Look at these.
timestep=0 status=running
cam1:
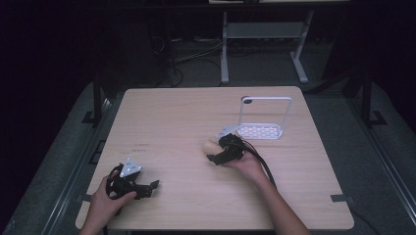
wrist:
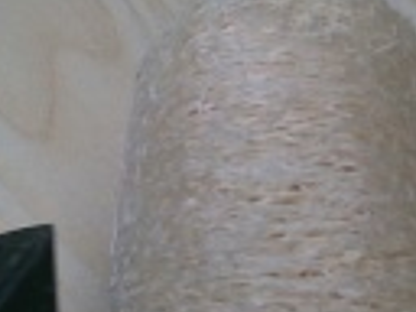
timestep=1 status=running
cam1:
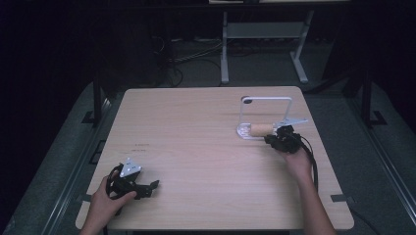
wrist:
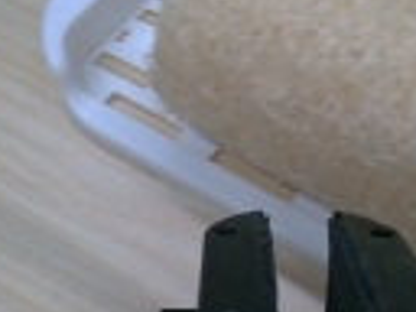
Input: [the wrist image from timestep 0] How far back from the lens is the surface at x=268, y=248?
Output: 0.071 meters
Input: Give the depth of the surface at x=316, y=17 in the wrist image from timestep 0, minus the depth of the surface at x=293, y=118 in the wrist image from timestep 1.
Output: -0.037 meters
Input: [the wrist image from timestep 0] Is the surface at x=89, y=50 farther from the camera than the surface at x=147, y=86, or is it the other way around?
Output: The surface at x=89, y=50
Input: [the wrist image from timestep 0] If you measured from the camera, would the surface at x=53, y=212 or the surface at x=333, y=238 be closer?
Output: The surface at x=333, y=238
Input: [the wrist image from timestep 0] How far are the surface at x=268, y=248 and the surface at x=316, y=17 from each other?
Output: 0.033 meters
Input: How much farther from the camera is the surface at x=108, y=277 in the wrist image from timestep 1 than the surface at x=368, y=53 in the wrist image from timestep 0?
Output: 0.064 meters
